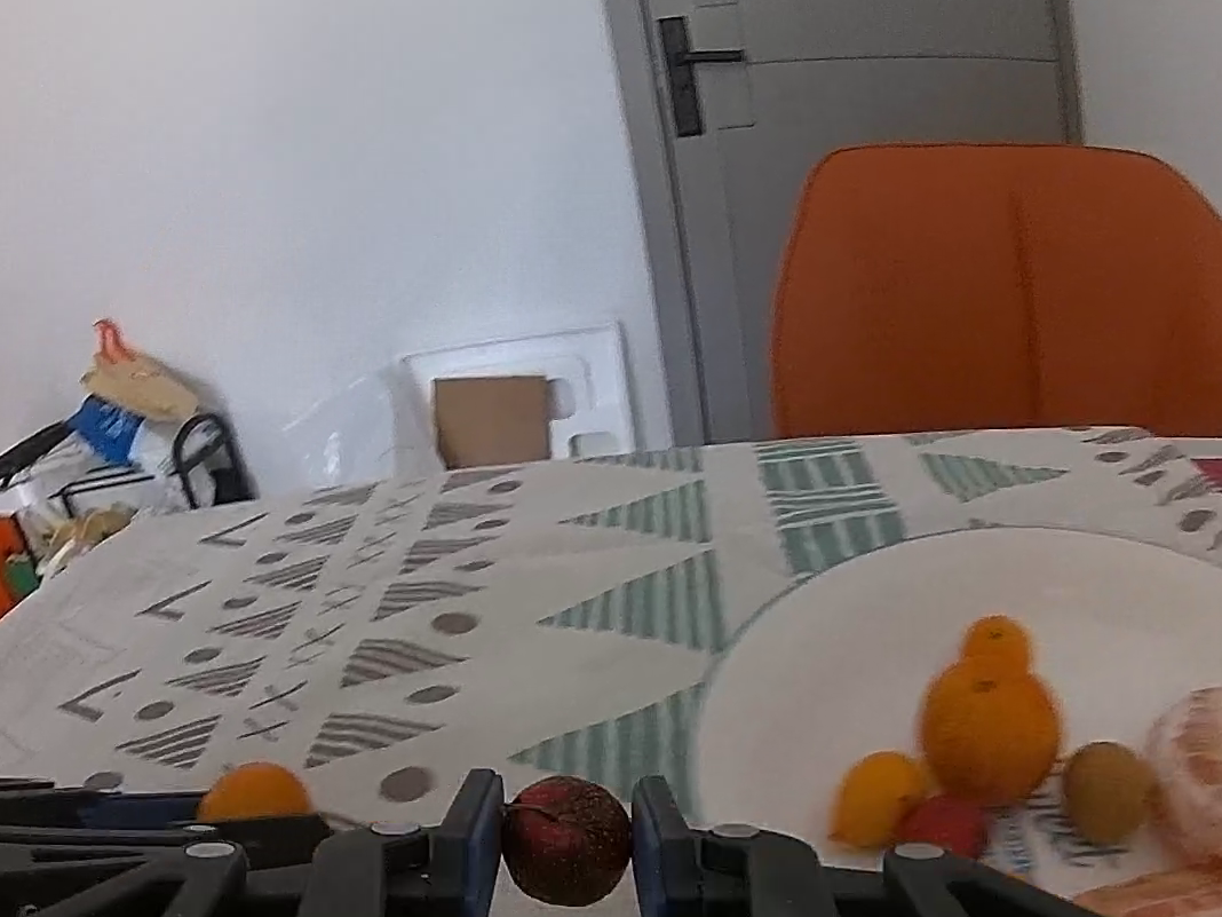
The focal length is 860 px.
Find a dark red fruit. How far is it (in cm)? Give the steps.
Position in the image: (564, 825)
Edges: (566, 776), (566, 906)
Size in pixels = 906 - 776 = 130 px
True size ≈ 2.0 cm
Depth = focal length · true size / size in pixels = 860 · 2.0 / 130 = 13.2 cm
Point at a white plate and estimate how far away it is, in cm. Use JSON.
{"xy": [819, 687], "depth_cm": 24.2}
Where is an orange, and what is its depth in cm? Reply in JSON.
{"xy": [260, 790], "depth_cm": 23.4}
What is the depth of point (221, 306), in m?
1.702
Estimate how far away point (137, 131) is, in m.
1.511
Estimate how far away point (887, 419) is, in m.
0.617
